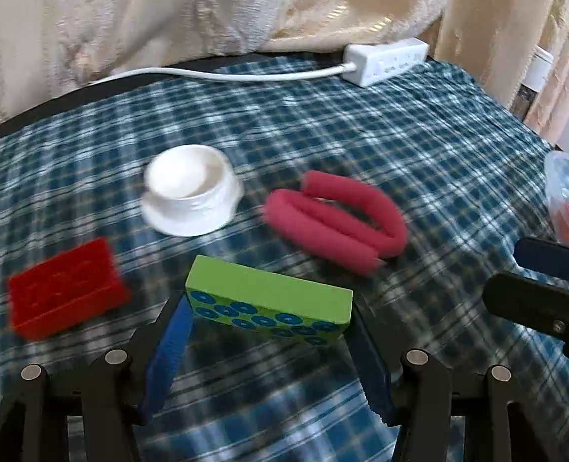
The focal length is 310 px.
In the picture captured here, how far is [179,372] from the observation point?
12.4 centimetres

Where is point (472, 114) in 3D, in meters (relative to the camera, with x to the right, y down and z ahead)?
(0.244, -0.145, 0.319)

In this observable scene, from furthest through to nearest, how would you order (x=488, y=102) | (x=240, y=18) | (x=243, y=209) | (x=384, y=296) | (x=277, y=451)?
1. (x=488, y=102)
2. (x=240, y=18)
3. (x=243, y=209)
4. (x=384, y=296)
5. (x=277, y=451)

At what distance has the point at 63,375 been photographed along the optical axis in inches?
2.51

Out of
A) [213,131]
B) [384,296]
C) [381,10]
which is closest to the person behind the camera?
[384,296]

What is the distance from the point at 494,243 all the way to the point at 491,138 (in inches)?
7.01

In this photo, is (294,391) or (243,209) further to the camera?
(243,209)

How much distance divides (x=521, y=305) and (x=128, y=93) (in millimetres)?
364

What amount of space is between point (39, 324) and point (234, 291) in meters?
0.104

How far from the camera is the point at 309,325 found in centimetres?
10.8

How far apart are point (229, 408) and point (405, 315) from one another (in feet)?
0.330

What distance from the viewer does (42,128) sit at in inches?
9.07

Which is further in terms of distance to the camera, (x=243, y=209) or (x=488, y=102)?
(x=488, y=102)

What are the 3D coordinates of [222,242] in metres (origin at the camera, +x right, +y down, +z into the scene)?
(-0.035, 0.007, 0.172)

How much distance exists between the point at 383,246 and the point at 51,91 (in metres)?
0.374

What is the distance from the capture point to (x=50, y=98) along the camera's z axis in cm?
25.6

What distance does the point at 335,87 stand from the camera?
0.309 m

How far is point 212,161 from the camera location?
7.14 inches

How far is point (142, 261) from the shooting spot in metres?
0.158

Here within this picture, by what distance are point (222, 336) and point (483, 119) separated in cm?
38.9

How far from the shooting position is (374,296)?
6.23 inches

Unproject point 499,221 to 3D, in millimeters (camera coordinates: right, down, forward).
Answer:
(174, -5, 204)

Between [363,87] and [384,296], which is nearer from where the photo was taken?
[384,296]
